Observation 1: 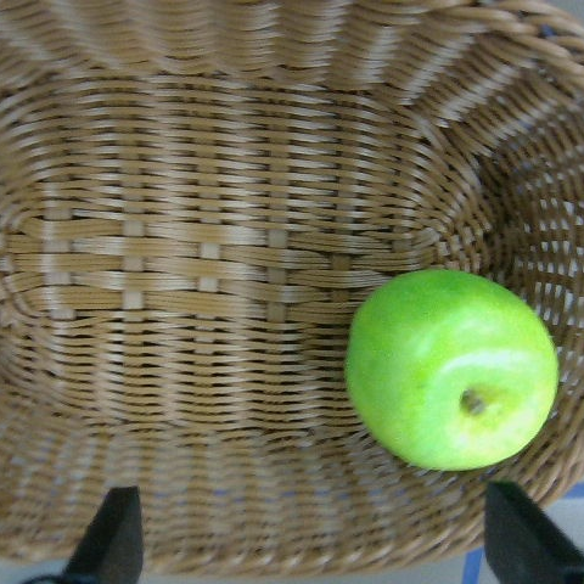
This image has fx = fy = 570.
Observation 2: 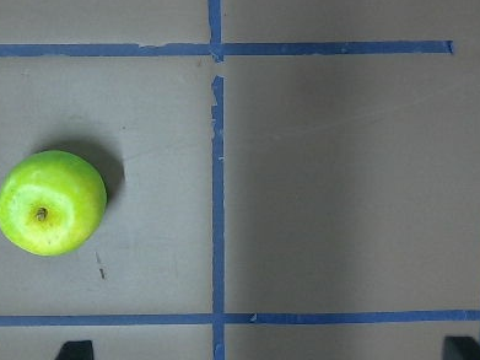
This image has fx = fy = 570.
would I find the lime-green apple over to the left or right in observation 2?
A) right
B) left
B) left
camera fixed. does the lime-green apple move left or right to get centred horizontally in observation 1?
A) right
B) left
B) left
